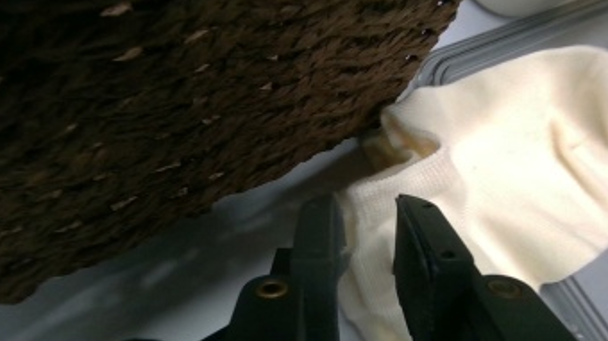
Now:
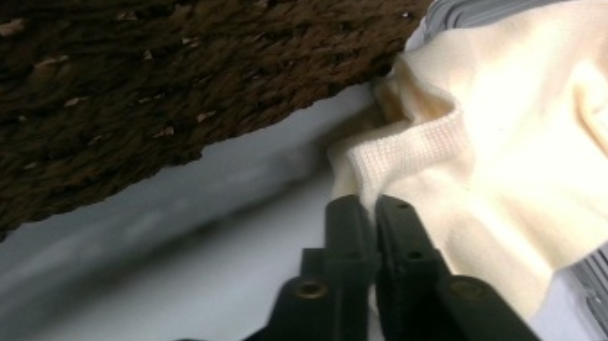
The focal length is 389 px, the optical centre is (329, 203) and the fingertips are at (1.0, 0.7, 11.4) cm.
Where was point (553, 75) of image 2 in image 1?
[530, 117]
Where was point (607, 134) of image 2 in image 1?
[583, 168]
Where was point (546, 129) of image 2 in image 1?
[525, 165]
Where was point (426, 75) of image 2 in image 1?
[413, 122]
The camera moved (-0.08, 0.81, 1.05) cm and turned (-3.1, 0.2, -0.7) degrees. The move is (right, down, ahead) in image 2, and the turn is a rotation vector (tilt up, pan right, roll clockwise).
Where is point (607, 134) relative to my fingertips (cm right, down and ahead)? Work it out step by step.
Same point in image 1: (583, 168)
Lens distortion: small
Without the rotation = (583, 168) rotated by (3.1, -0.2, 0.7) degrees = (583, 150)
Disparity in x = 583 − 607 = -24 px
Pixels from centre = 583 − 329 = 254 px
Depth = (focal length × move right − pixels from centre × move ahead) ÷ disparity = (389 × (-0.08) − 254 × 1.05) ÷ (-24) = (-31.12 − 266.7) ÷ (-24) = -297.82 ÷ (-24) = 12.4 cm
Right of the camera = (x − centre x) × depth ÷ focal length = (607 − 329) × 12.4 ÷ 389 = 8.9 cm
Down from the camera = (y − centre y) × depth ÷ focal length = (134 − 203) × 12.4 ÷ 389 = -2.2 cm
From the fingertips = (right, down, depth) − fingertips = (8.9, -2.2, 12.4) − (1.0, 0.7, 11.4) = (7.9, -2.9, 1.0) cm
Between the fingers? no
